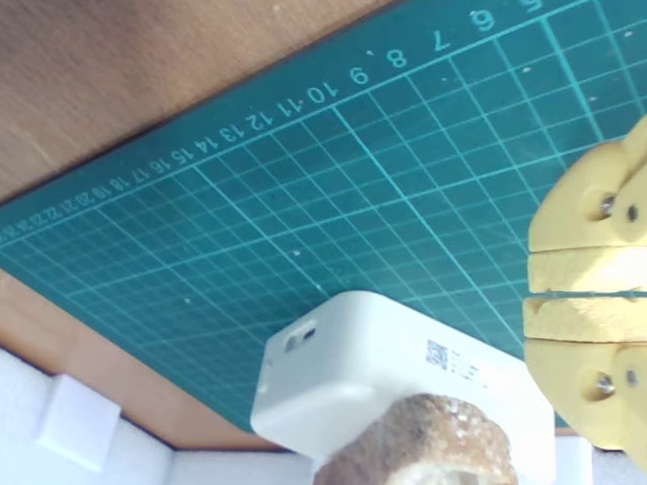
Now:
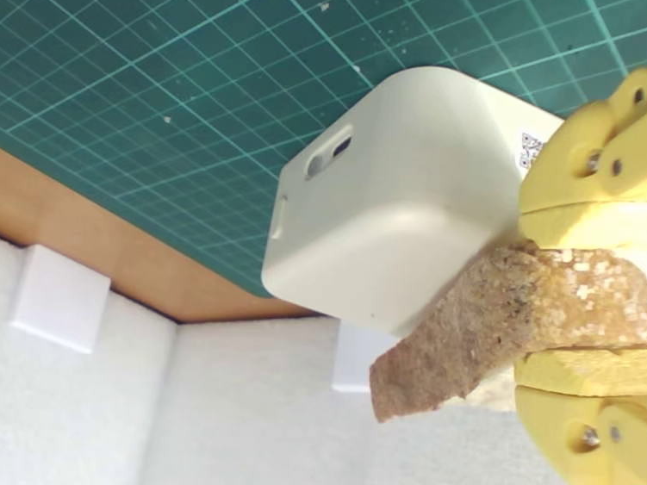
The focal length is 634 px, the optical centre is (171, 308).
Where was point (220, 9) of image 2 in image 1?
[230, 246]
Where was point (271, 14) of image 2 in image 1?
[263, 252]
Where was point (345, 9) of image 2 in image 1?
[309, 255]
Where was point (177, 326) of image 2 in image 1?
[173, 452]
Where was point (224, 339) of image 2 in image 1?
[215, 466]
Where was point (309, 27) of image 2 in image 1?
[287, 262]
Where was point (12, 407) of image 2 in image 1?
out of view
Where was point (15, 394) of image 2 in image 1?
out of view
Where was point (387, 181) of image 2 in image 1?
[336, 364]
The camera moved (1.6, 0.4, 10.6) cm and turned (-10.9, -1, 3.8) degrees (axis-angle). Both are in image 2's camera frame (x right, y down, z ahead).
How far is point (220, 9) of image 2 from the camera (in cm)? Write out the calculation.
Match in image 1: (230, 246)
Lens distortion: small
Without the rotation = (230, 246) rotated by (10.9, 1, -3.8) degrees = (235, 116)
Parallax in y = 116 - 9 = 107 px
Pixels from centre = 116 - 308 = -192 px
Depth = (focal length * move down - pixels from centre * move ahead) / parallax = (634 * 0.4 - (-192) * 10.6) / 107 = (253.6 - (-2035.2)) / 107 = 2288.8 / 107 = 21.4 cm
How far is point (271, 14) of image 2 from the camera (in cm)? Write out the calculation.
Match in image 1: (263, 252)
Lens distortion: small
Without the rotation = (263, 252) rotated by (10.9, 1, -3.8) degrees = (270, 120)
Parallax in y = 120 - 14 = 106 px
Pixels from centre = 120 - 308 = -188 px
Depth = (focal length * move down - pixels from centre * move ahead) / parallax = (634 * 0.4 - (-188) * 10.6) / 106 = (253.6 - (-1992.8)) / 106 = 2246.4 / 106 = 21.2 cm
